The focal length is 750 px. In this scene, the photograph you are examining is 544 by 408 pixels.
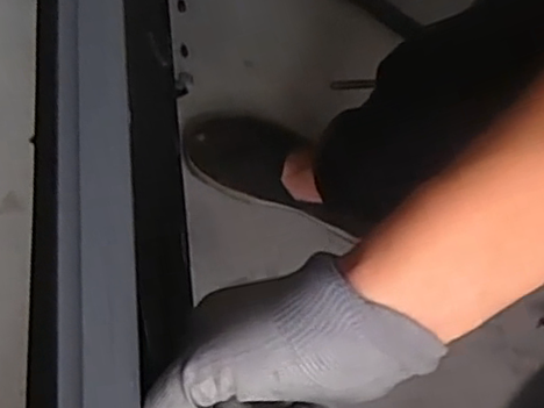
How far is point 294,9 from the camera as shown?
1015mm

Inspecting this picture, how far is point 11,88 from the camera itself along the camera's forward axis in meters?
0.914

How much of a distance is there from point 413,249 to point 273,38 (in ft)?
2.411

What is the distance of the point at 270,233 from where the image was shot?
38.09 inches

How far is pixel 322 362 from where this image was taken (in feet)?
0.985

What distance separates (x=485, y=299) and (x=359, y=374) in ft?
0.189

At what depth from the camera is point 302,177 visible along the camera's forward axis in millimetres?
813

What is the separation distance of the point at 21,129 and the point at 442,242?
71.1cm

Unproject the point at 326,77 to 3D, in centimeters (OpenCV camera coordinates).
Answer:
(6.7, -16.1, 97.1)

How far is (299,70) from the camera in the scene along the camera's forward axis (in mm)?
974

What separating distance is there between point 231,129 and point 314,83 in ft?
0.480

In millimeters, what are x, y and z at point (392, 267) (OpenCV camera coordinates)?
(46, 25, 300)

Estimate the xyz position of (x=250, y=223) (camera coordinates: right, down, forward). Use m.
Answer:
(-0.029, 0.025, 0.967)

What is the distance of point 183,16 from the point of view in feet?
3.270

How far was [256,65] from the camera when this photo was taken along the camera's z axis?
0.976m

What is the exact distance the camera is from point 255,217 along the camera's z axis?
0.967 meters
